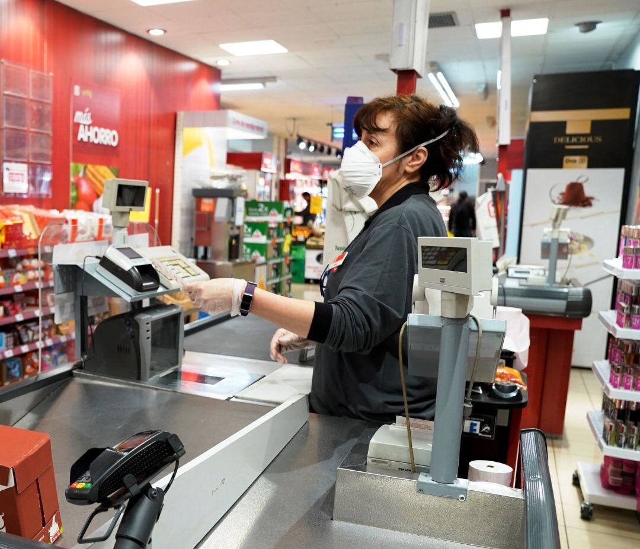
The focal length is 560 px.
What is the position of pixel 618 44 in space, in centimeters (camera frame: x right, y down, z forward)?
(401, -309, 750)

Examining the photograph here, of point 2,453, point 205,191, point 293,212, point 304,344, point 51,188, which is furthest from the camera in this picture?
point 293,212

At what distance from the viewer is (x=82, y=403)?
2016 mm

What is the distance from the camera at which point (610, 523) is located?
10.9 ft

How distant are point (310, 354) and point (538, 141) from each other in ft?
18.5

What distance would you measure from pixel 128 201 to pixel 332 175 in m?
0.99

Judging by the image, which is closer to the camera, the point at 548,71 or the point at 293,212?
the point at 548,71

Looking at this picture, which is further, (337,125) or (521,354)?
(337,125)

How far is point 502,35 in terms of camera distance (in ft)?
20.9

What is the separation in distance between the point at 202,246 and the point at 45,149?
2.72 meters

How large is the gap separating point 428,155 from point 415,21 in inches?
62.5

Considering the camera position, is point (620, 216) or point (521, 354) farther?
point (620, 216)

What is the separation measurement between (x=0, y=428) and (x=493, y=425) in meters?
1.81

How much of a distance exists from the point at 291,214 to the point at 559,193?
5342 millimetres

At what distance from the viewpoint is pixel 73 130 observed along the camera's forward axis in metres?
6.24

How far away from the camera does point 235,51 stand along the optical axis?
8.15 meters

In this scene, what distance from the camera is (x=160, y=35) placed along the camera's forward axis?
734cm

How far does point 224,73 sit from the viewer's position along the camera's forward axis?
9.73 m

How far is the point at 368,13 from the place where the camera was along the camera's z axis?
6.31 meters

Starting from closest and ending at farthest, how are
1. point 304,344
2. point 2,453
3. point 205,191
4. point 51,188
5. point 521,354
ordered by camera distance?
point 2,453 → point 304,344 → point 521,354 → point 51,188 → point 205,191

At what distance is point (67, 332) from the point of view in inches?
152

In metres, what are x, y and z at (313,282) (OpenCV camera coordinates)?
(-0.14, 0.18, 12.78)

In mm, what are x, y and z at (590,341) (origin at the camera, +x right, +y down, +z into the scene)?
(3237, 798, 6672)
